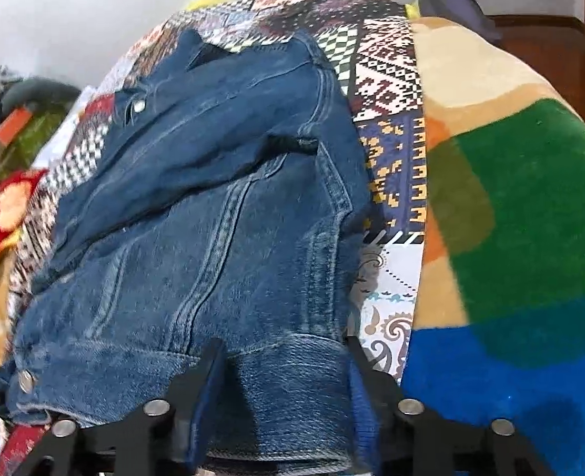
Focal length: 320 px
**Question:** Has pixel (417, 439) got more than 2.7 cm of space between it and the camera?
**Answer:** Yes.

**Question:** dist pixel (170, 142) to pixel (417, 439)? Tell me briefly.
**Answer:** I'd say 34.3 cm.

**Question:** Find the distance between pixel (269, 379) and the camera. Tell me briefly.
**Answer:** It's roughly 10.9 cm from the lens.

**Question:** Is pixel (514, 276) further back in the scene than pixel (145, 164)?
**Answer:** No.

**Question:** What's the range from the camera to pixel (170, 142)? Tell me briefly.
**Answer:** The depth is 32.3 cm.

**Question:** Report the point-to-point distance between pixel (514, 276) and pixel (374, 113). Tell me briefly.
**Answer:** About 19.2 cm apart.

**Question:** i need the depth for pixel (351, 58)
Tell me briefly.
**Answer:** Pixel (351, 58) sits about 33.3 cm away.

**Question:** Range to pixel (374, 113)? Tell me briefly.
**Answer:** About 27.2 cm.

